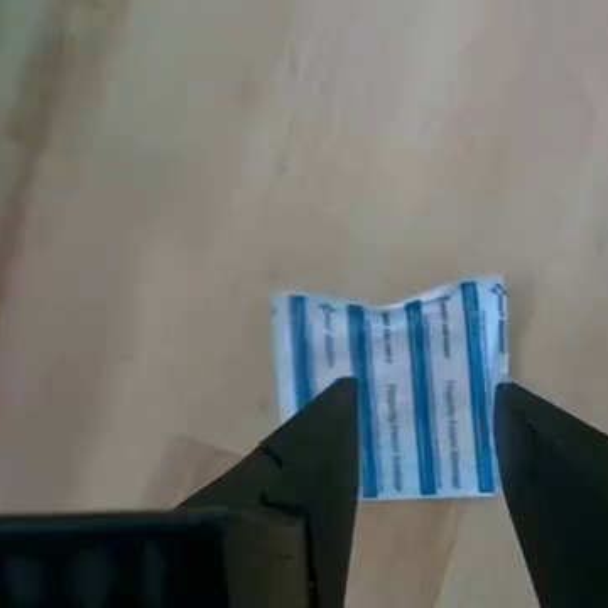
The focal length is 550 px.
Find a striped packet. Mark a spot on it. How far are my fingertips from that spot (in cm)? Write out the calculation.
Where the fingertips would meet: pixel (432, 404), depth ≈ 11.0 cm
Striped packet: pixel (419, 347), depth ≈ 15.0 cm
Ahead = object depth − fingertip depth = 15.0 − 11.0 = 4.0 cm
Right of the fingertips ≈ 0.0 cm
Down from the fingertips ≈ -0.9 cm
Distance = √(ahead² + right² + down²) = √(4.0² + 0.0² + (-0.9)²) = 4.1 cm
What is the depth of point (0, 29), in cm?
15.2
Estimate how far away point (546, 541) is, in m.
0.080
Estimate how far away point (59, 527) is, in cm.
3.5
